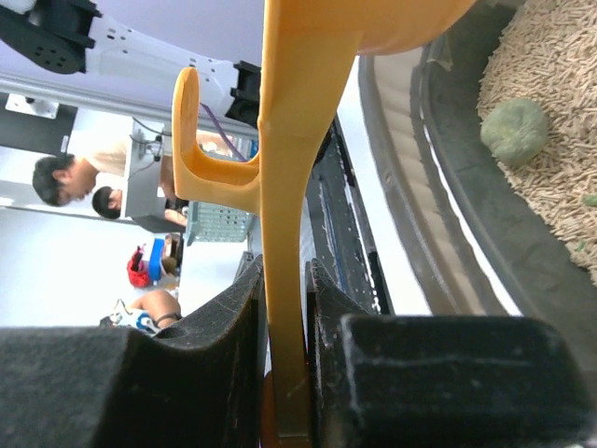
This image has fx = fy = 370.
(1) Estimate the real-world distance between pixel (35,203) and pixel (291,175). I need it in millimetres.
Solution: 3942
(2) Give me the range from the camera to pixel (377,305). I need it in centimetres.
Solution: 37.1
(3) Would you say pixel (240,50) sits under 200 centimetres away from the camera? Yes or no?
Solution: Yes.
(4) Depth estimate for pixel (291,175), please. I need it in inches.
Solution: 3.2
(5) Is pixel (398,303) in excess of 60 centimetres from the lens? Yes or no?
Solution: No.
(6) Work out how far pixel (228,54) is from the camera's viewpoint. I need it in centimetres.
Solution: 83.0
